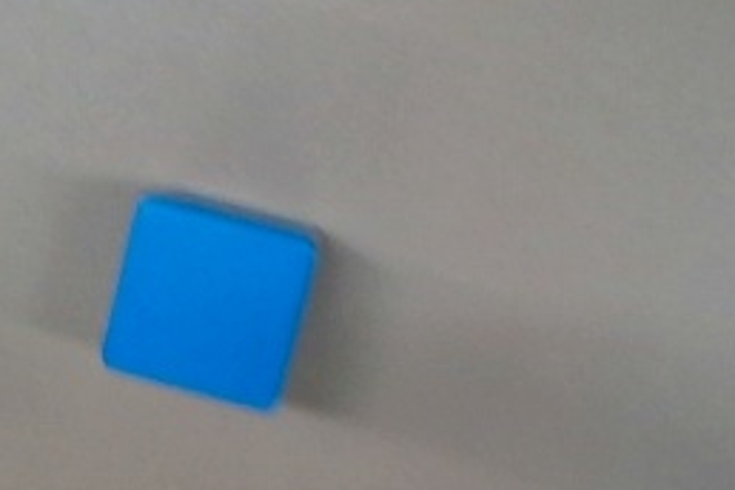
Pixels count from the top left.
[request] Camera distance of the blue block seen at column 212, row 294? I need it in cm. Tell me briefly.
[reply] Measured from the camera, the blue block seen at column 212, row 294 is 29.8 cm away.
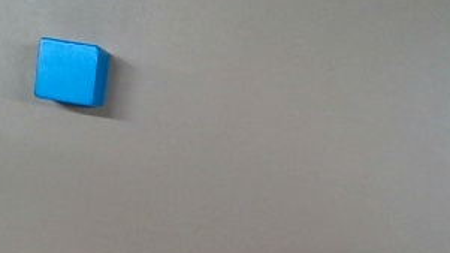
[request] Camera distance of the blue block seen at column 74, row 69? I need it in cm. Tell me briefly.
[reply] Measured from the camera, the blue block seen at column 74, row 69 is 47.5 cm away.
